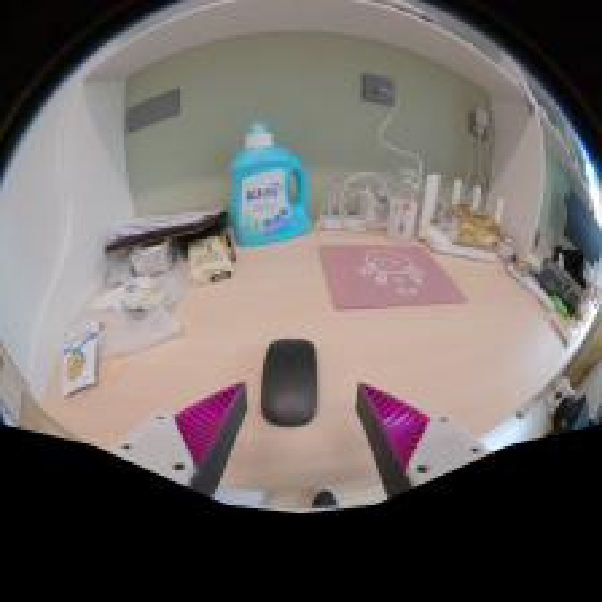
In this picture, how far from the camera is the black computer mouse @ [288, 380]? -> Approx. 22.5 cm
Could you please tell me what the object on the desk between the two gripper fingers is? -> It is a dark computer mouse.
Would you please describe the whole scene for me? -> A gripper with magenta ribbed pads reaches over a light wooden desk set against a green wall. On the desk are a dark computer mouse, a pink mat with a white design, a blue jug-shaped bottle and a white device with upright antennas. Plastic packaging and small packets lie on the left, while cables and a clear bottle stand near the back.
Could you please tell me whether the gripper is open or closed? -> The gripper is open.
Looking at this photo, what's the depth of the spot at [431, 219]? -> Approx. 57.3 cm
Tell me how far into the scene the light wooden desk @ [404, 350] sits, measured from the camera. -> Approx. 28.1 cm
